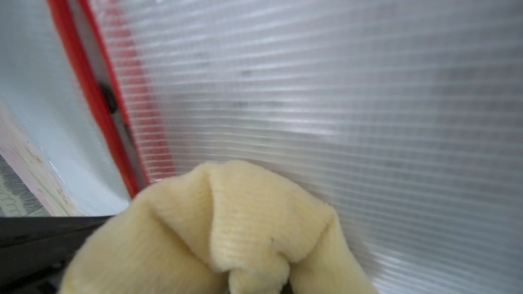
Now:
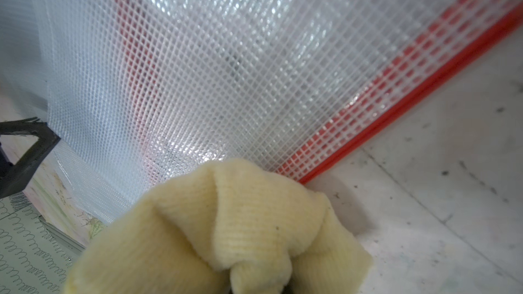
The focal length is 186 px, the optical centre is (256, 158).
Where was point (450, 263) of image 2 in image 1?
out of view
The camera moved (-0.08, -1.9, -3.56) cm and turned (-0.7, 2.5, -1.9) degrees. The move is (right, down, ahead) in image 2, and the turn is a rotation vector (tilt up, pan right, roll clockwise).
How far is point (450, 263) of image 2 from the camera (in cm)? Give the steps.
Match in image 1: out of view, so can't triangulate
Depth by eye: about 8.7 cm
